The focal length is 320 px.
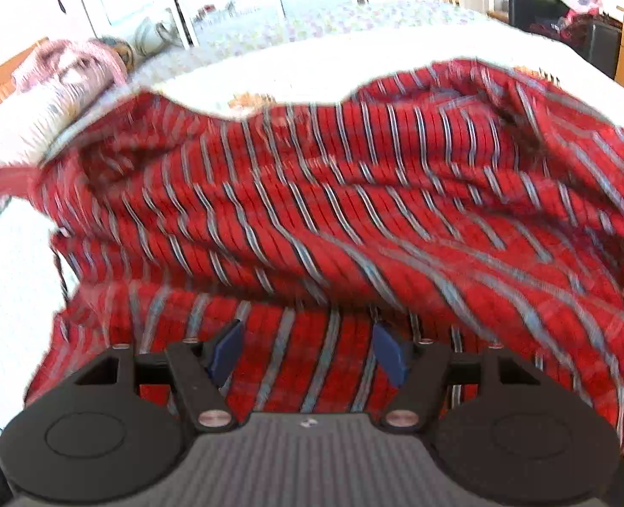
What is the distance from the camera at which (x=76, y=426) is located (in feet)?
0.141

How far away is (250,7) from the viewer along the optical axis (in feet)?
5.827

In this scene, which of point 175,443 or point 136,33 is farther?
point 136,33

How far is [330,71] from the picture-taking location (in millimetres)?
540

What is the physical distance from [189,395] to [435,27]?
1001mm

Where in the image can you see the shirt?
(352, 211)

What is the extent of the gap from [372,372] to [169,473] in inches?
5.67

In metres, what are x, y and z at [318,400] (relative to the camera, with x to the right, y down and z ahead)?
(0.003, 0.081, 0.161)

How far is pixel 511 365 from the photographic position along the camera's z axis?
2.77 inches

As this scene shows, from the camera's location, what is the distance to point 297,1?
68.56 inches

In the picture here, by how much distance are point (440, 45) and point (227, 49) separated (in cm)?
77.6

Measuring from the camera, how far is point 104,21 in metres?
1.582

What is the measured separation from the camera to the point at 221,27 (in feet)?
6.134

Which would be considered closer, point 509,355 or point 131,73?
point 509,355

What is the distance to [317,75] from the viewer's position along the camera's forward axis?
21.34 inches

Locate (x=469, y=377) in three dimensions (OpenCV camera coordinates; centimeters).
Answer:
(4.5, 3.6, 7.7)

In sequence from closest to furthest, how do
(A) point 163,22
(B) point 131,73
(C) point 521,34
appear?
(C) point 521,34 → (B) point 131,73 → (A) point 163,22
